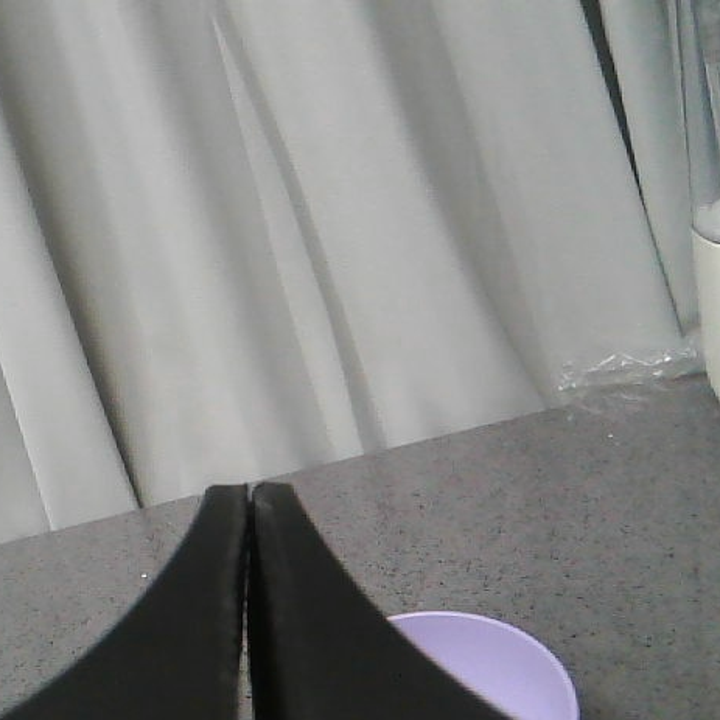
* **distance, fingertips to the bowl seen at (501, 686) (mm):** 318
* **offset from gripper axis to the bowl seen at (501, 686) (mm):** 125 to the right / 220 down
